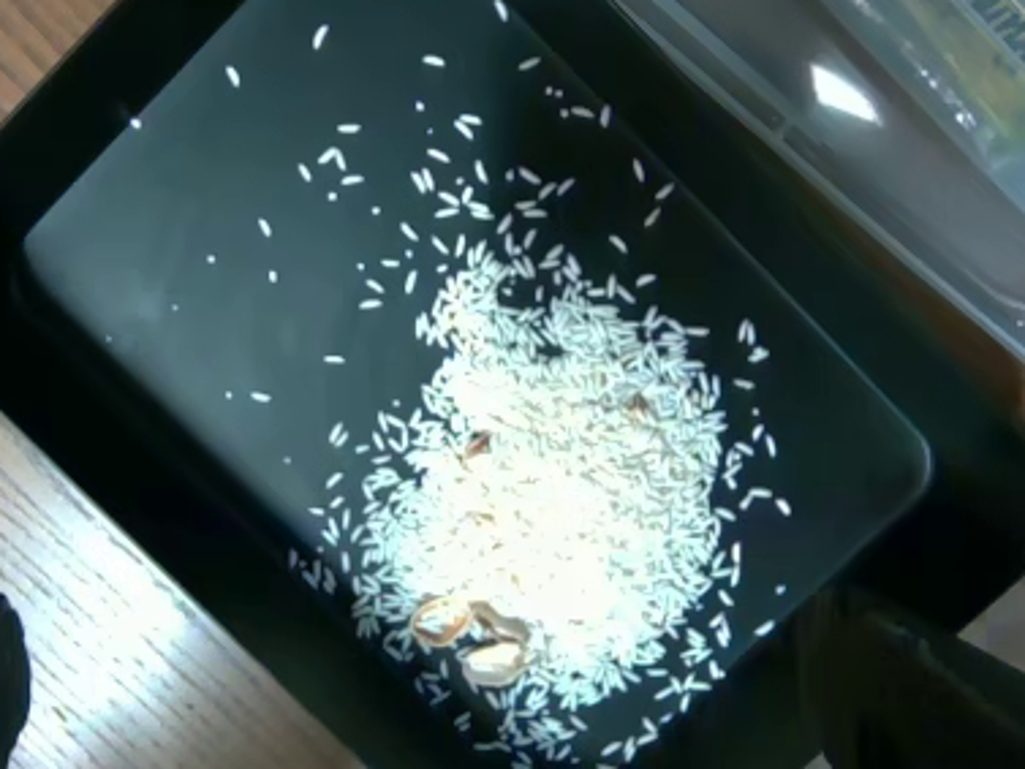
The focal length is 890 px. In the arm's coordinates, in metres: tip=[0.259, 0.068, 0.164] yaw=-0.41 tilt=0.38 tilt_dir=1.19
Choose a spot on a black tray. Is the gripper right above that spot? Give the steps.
Black tray: pixel (23, 286)
Going straight down, the gripper lands at: (408, 392)
Error right in the picture ≈ -0.119 m
Error up in the picture ≈ 0.031 m
Picture right, in the arm's axes = (cos(yaw), sin(yaw)) = (cos(-0.41), sin(-0.41)) = (0.917, -0.399)
Picture up, in the arm's axes = (-sin(yaw), cos(yaw)) = (0.399, 0.917)
Move = error right · picture right + error up · picture up = -0.119 · (0.917, -0.399) + 0.031 · (0.399, 0.917) = (-0.097, 0.076) m
Target = tip + move = (0.259, 0.068) + (-0.097, 0.076) = (0.162, 0.144) m
Distance to move = √((-0.097)² + 0.076²) = 0.123 m
Lined up (within 0.02 m)? 0.123 ≥ 0.02, so no
